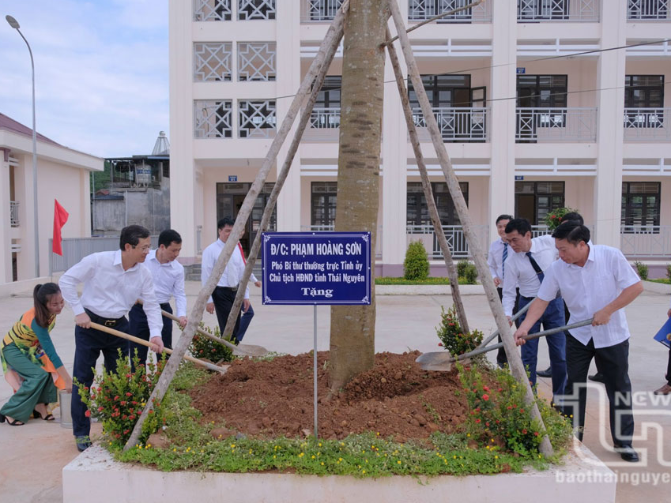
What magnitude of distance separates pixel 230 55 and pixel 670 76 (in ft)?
46.0

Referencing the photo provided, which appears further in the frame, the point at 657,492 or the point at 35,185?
the point at 35,185

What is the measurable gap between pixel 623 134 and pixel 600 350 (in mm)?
14373

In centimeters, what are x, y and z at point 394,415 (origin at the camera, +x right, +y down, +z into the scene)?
(42, 117, 381)

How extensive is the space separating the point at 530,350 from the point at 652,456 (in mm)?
1403

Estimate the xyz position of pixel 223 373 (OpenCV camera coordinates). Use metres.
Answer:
(-1.05, 1.14, 5.09)

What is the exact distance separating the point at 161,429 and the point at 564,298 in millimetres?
3006

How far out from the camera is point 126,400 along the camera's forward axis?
11.7 ft

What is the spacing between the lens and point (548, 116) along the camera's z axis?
16878 mm

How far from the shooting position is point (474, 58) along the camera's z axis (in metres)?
16.4

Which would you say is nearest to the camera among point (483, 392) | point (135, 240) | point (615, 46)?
point (483, 392)

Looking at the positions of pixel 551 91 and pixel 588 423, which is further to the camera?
pixel 551 91

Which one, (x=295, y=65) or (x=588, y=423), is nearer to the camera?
(x=588, y=423)

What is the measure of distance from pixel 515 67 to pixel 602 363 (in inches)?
543

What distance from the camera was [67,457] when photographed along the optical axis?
411cm

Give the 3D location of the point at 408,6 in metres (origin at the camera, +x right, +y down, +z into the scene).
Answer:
(2.18, -7.31, 16.04)

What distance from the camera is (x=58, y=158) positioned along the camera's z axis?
1965 centimetres

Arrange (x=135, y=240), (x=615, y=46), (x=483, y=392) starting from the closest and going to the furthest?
(x=483, y=392)
(x=135, y=240)
(x=615, y=46)

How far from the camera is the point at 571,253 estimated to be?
3.70m

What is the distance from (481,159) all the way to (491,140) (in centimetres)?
63

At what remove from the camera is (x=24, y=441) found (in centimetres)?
444

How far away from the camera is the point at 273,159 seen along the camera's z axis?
4.06m

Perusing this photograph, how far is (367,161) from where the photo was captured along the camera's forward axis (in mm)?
4414
